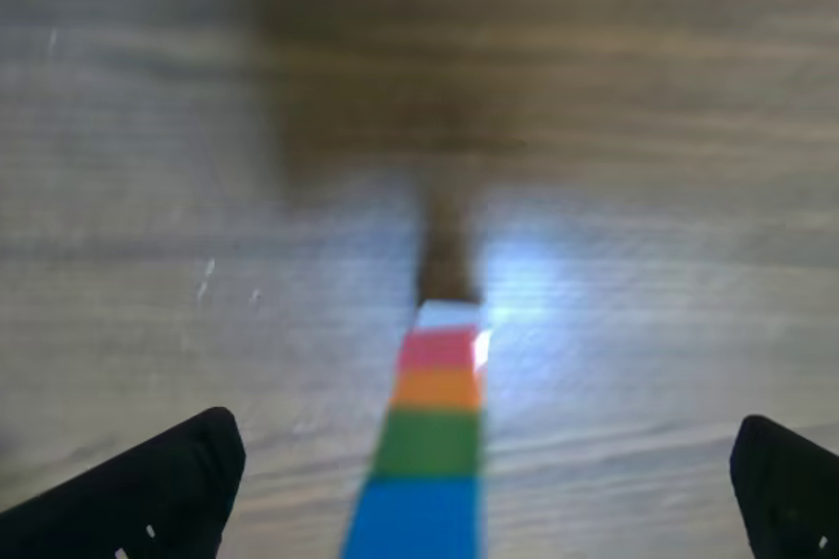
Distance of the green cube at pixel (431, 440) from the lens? Somewhere near 12.2 cm.
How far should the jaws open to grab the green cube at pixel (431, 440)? 2.4 cm wide.
